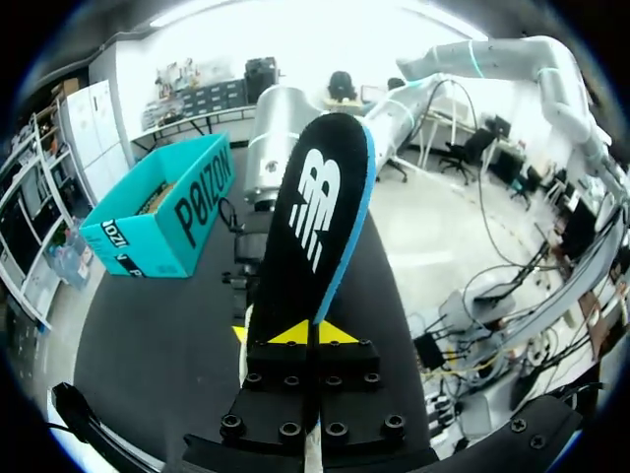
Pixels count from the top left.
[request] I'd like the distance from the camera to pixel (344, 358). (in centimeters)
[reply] Around 7.8cm
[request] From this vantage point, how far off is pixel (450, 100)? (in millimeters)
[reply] Around 2229mm
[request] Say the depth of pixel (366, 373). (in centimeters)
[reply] Around 7.4cm
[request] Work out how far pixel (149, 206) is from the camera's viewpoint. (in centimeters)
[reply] Around 50.0cm
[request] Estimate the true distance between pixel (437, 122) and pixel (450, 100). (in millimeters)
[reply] Around 888mm
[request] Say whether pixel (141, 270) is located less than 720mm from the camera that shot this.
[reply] Yes
